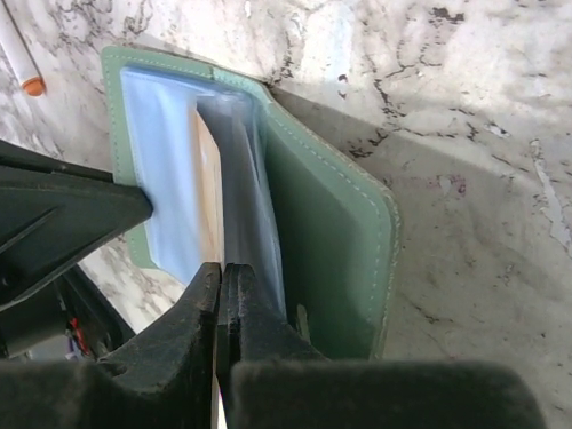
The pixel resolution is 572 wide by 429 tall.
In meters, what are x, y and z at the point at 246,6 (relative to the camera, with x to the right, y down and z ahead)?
(-0.012, -0.060, 0.142)

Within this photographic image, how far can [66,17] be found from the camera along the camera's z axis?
0.797ft

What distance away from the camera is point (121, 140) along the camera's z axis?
0.198 meters

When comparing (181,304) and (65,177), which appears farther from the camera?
(65,177)

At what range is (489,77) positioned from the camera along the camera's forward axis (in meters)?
0.099

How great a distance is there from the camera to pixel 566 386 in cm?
10.8

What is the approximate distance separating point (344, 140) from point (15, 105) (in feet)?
1.110

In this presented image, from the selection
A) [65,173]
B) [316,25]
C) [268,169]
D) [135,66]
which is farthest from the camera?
[65,173]

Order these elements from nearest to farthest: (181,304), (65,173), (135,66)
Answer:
(181,304) → (135,66) → (65,173)

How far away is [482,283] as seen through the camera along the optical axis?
11.5cm

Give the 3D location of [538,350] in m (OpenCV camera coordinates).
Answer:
(0.054, 0.029, 0.110)

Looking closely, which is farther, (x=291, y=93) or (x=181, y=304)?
(x=291, y=93)

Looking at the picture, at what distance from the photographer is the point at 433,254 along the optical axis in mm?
122

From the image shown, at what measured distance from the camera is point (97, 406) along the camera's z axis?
32mm

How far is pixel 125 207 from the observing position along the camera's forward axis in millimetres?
204

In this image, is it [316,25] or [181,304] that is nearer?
[181,304]

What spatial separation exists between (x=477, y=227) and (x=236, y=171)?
70mm

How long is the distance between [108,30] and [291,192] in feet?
0.422

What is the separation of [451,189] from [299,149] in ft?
0.137

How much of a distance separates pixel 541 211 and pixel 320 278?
61 mm

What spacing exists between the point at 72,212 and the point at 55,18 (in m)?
0.121

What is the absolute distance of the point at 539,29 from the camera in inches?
3.53

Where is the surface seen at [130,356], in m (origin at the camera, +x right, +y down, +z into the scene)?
(-0.025, 0.023, 0.077)
